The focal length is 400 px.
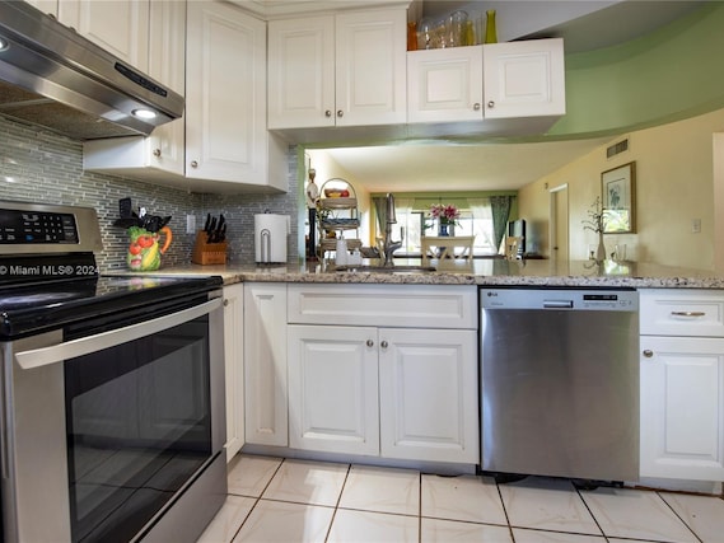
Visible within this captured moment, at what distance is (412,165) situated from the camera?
20.9 feet

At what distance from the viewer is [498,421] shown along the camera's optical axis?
1525 millimetres

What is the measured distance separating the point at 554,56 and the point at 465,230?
8.68 metres

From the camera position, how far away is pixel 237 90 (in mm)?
1908

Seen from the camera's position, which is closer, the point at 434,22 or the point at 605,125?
the point at 434,22

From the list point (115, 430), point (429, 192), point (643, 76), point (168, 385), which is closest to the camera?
point (115, 430)

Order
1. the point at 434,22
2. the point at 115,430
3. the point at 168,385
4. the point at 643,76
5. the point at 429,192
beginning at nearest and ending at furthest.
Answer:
the point at 115,430 < the point at 168,385 < the point at 434,22 < the point at 643,76 < the point at 429,192

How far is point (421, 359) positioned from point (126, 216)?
141 centimetres

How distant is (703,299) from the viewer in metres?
1.43

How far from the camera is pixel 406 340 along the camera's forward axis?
1.57m

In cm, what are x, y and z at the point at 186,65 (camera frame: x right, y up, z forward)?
(-79, 93, 174)

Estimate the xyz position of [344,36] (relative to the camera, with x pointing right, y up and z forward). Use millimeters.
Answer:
(-92, 1170, 1962)

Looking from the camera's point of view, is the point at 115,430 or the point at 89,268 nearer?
the point at 115,430

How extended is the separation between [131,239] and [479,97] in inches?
68.8

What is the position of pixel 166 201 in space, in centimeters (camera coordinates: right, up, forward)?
(-104, 37, 204)

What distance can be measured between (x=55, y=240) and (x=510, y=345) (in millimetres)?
1656

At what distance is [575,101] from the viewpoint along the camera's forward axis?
2648 millimetres

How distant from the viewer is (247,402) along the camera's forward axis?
5.52 feet

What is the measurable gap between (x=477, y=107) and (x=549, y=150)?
3.90m

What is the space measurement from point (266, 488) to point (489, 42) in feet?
7.61

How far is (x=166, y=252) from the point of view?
2016 millimetres

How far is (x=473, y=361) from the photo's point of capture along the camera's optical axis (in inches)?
60.6

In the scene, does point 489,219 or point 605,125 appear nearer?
point 605,125
